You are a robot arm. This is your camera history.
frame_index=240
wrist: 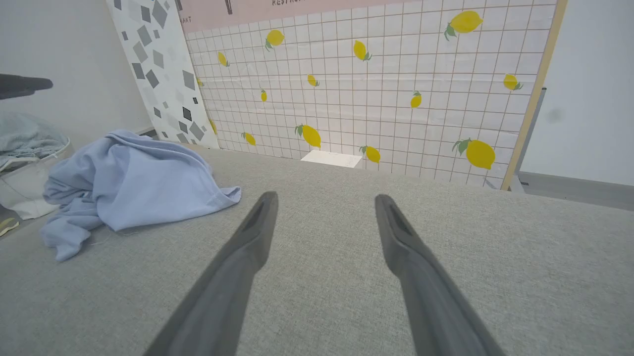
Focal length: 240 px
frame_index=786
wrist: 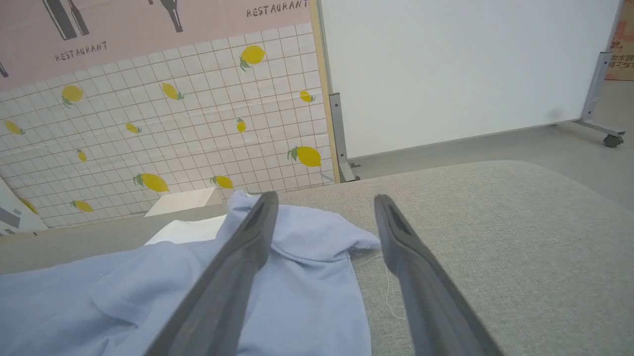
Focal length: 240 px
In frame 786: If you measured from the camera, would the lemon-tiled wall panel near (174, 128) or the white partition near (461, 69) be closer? the lemon-tiled wall panel
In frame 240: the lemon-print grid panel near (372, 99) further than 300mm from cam yes
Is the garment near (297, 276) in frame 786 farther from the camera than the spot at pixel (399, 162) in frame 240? no
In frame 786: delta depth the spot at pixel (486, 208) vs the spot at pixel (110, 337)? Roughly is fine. 88mm
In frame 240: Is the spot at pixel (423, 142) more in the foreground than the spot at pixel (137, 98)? yes
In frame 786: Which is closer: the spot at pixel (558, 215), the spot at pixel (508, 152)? the spot at pixel (558, 215)
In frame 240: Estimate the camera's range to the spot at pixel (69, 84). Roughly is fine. 1297mm
